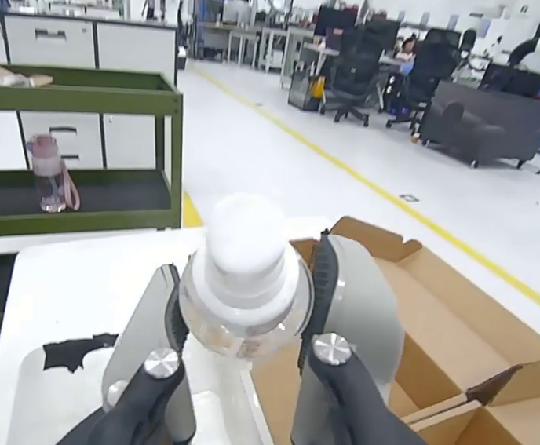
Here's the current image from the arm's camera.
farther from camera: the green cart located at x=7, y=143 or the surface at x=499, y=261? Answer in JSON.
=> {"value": "green cart located at x=7, y=143"}
